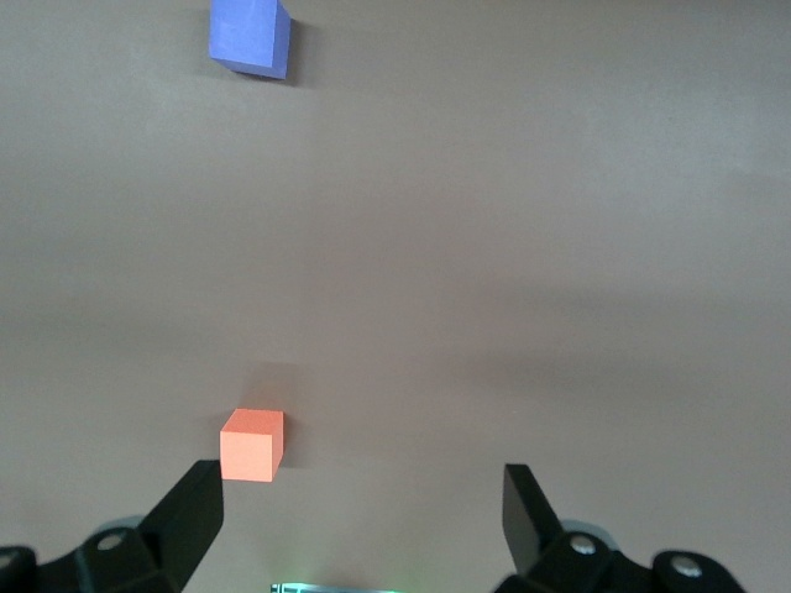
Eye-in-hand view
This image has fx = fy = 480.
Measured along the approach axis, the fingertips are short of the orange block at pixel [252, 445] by 376 millimetres.
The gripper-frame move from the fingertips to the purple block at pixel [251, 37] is 124 millimetres to the left, 269 millimetres up and 314 millimetres forward.
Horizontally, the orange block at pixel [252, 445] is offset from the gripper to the left.
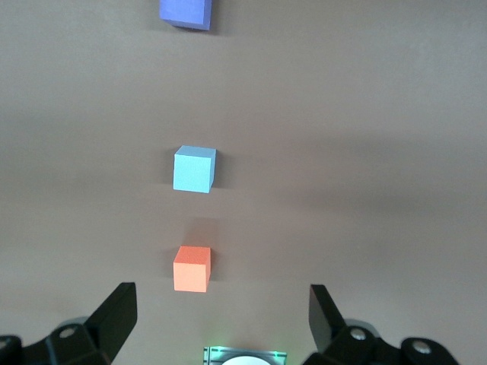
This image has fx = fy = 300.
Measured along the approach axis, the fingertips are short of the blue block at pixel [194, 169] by 311 millimetres.
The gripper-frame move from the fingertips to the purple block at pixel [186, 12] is 66 millimetres to the left, 262 millimetres up and 262 millimetres forward.
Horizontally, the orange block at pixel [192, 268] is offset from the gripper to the left.
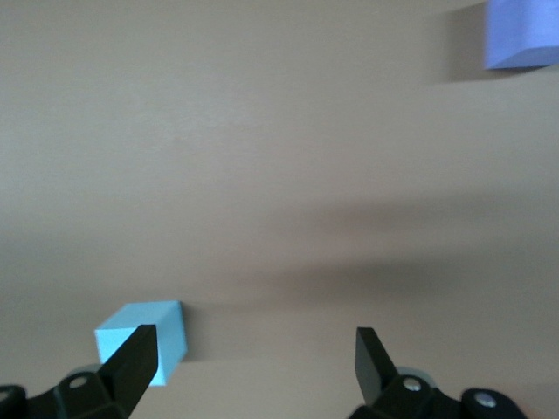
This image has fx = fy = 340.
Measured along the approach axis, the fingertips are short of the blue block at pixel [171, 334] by 175 millimetres.
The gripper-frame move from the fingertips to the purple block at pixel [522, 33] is 197 millimetres to the right, 184 millimetres up and 115 millimetres forward.
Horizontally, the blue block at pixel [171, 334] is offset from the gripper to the left.
